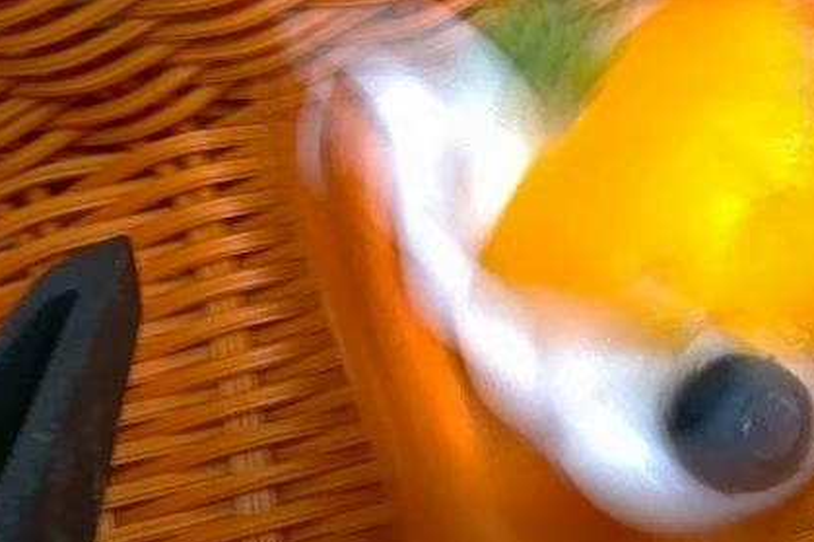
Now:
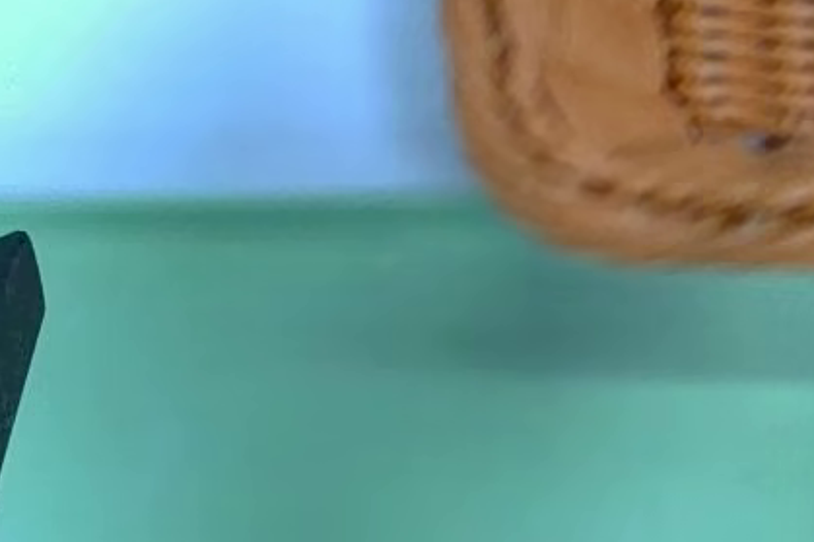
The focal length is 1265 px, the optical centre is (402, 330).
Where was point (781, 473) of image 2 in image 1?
out of view
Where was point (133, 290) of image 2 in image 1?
out of view
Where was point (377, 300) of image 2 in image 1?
out of view
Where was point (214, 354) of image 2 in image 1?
out of view
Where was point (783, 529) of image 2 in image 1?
out of view
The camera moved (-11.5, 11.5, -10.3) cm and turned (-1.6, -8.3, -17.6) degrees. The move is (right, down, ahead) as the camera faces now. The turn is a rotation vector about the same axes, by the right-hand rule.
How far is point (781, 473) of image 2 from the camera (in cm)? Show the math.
Match in image 1: out of view, so can't triangulate
Estimated depth ≈ 27.9 cm
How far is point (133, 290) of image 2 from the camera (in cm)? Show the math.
Match in image 1: out of view, so can't triangulate
Estimated depth ≈ 31.8 cm
